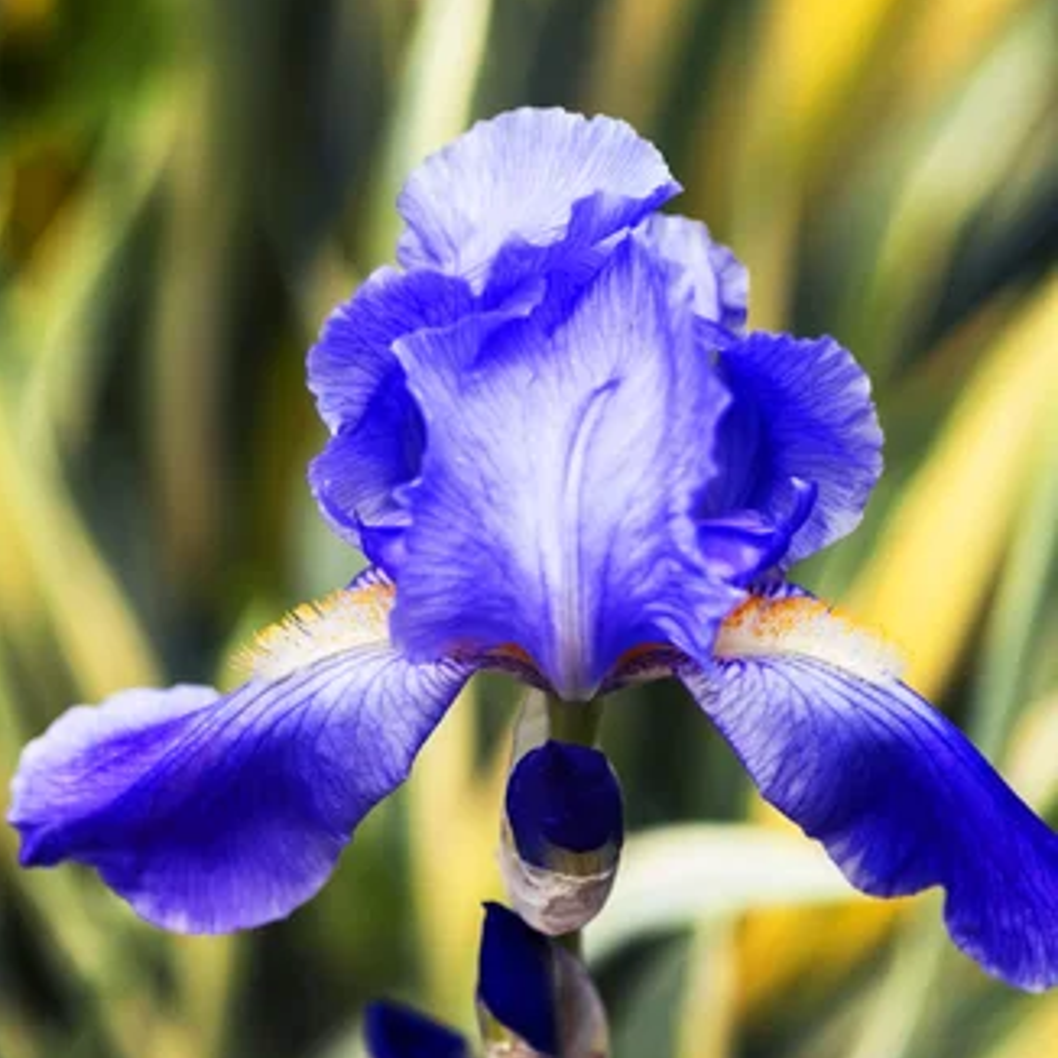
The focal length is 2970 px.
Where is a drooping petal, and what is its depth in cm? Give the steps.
Location: (235, 770)
Edges: (24, 861), (462, 666)
Size in the image = √((462 - 24)² + (861 - 666)²) = 479 px
True size ≈ 5.6 cm
Depth = focal length × true size / size in the image = 2970 × 5.6 / 479 = 34.7 cm
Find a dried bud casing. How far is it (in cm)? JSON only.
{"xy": [543, 1043], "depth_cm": 37.6}
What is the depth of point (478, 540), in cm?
34.6
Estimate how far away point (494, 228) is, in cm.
36.4
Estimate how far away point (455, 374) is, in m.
0.348
